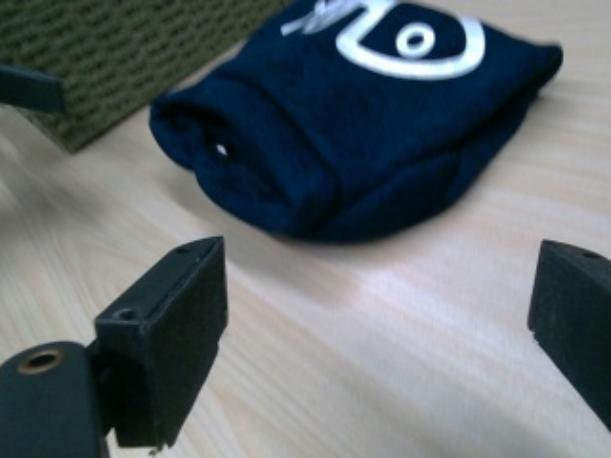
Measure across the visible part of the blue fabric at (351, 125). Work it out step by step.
Actual size ≈ 19.1 cm
Opposite edges: (159, 98), (499, 146)
Size in the image = √((499 - 159)² + (146 - 98)²) = 343 px
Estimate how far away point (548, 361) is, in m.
0.131
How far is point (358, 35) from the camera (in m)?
0.224
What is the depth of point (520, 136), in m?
0.202
